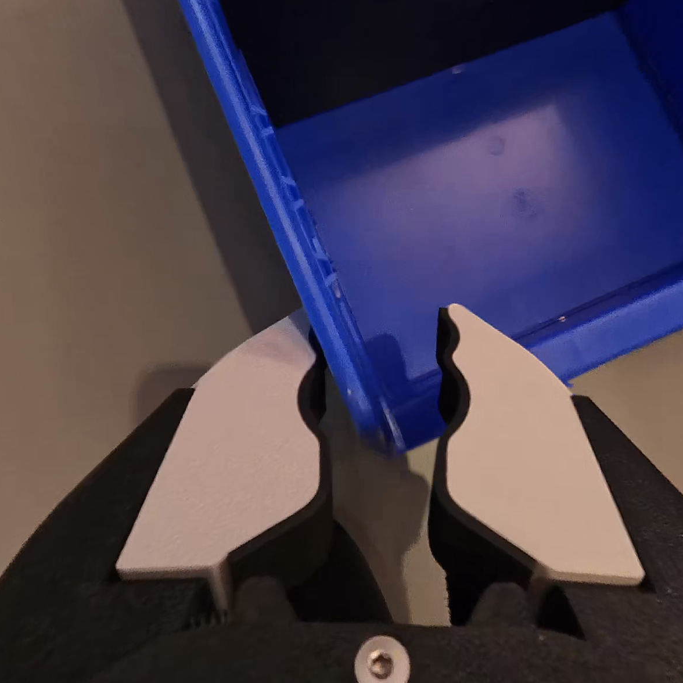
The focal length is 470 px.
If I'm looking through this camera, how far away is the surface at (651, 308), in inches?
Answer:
5.7 in
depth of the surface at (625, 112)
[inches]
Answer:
8.2 in
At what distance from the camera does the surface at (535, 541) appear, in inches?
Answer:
2.5 in
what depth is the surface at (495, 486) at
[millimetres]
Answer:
72 mm
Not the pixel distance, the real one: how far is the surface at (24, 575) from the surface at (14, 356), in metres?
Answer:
0.169 m
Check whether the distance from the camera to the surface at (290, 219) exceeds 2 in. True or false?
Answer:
true
